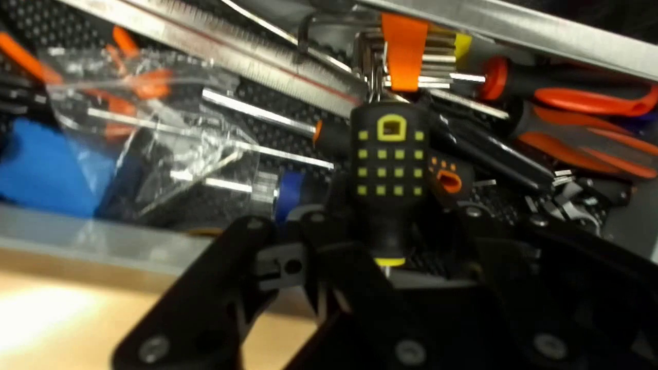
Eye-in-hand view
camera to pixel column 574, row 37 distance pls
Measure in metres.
0.243m
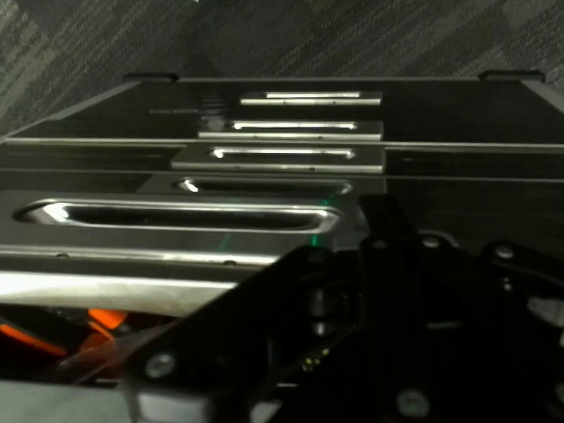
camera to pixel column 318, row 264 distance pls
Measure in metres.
0.116m
